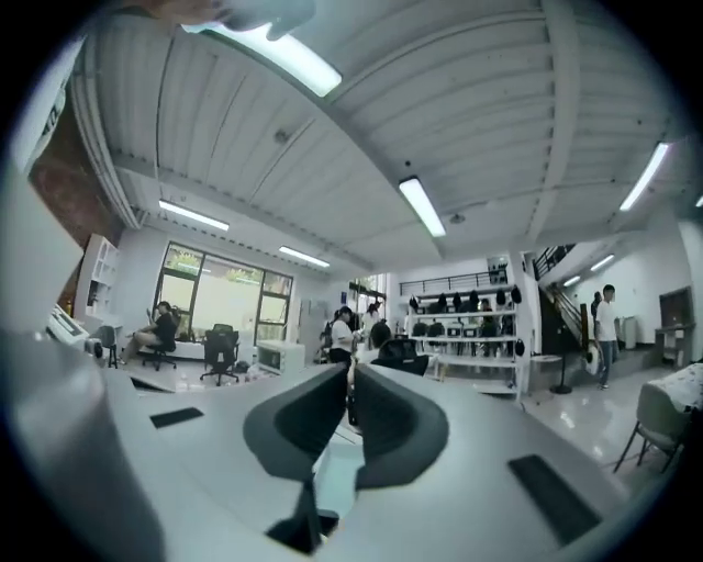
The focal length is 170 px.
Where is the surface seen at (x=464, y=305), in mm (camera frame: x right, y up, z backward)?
(2006, -430, -2664)

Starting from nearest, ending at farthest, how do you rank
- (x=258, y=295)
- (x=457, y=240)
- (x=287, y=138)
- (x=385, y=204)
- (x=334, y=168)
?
(x=287, y=138), (x=334, y=168), (x=385, y=204), (x=457, y=240), (x=258, y=295)

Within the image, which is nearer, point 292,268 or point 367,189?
point 367,189

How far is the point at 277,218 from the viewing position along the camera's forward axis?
8.919ft

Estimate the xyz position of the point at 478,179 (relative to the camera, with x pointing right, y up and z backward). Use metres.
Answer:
(1.558, 1.280, -1.580)

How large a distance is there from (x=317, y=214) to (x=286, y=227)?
68.9cm

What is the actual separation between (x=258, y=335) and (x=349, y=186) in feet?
13.754

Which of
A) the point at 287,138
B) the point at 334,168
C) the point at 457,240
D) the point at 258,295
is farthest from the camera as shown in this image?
the point at 258,295

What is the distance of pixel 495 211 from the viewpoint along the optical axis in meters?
2.053

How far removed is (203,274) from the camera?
320.7 centimetres

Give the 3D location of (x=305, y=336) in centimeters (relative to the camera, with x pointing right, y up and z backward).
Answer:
(-140.1, -161.6, -468.0)

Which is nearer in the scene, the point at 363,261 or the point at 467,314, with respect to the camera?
the point at 467,314

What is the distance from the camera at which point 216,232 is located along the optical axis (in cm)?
306.0

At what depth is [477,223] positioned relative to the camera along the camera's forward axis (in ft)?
8.037

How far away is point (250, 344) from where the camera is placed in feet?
11.733

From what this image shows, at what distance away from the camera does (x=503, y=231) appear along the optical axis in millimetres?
2478

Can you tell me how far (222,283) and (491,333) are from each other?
5.911 metres

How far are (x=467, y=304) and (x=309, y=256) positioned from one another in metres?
3.215

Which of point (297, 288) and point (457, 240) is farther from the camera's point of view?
point (297, 288)

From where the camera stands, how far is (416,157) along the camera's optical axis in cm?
148.7

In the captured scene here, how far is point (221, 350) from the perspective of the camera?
7.223ft

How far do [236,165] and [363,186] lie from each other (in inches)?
64.91

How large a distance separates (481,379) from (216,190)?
6.079 meters
